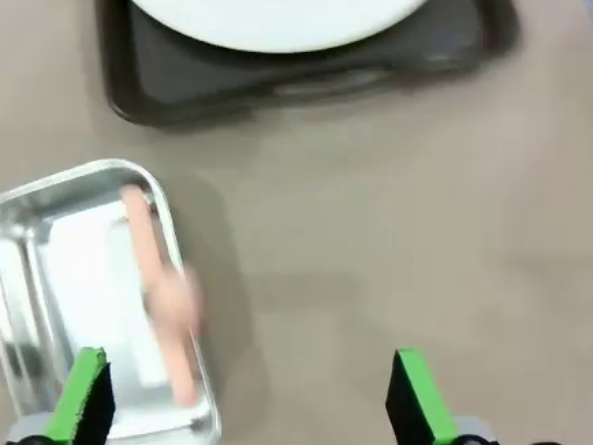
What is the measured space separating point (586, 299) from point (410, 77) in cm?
20.7

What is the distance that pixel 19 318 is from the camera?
290 mm

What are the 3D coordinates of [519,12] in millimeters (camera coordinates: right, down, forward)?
(173, -160, 331)

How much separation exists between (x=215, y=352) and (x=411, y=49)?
24.6 cm

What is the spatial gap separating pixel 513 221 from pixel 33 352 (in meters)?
0.341

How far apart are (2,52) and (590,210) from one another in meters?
0.462

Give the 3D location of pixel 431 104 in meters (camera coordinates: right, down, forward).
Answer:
(0.093, -0.081, 0.326)

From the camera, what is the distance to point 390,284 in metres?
0.321

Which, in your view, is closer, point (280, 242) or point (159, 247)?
point (159, 247)

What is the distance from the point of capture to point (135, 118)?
293 millimetres

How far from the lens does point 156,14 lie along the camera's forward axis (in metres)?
0.299

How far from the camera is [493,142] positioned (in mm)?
326

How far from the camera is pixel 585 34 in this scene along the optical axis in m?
0.331

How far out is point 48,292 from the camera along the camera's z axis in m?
0.316

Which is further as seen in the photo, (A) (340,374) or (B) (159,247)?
(A) (340,374)

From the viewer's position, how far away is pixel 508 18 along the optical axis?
0.308 meters

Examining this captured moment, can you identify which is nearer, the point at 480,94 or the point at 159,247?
the point at 159,247

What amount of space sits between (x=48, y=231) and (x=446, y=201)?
274 millimetres

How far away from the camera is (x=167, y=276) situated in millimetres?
263

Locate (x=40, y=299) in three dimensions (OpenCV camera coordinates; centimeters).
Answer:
(-17.9, 5.4, 31.3)

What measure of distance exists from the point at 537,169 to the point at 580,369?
15.2cm
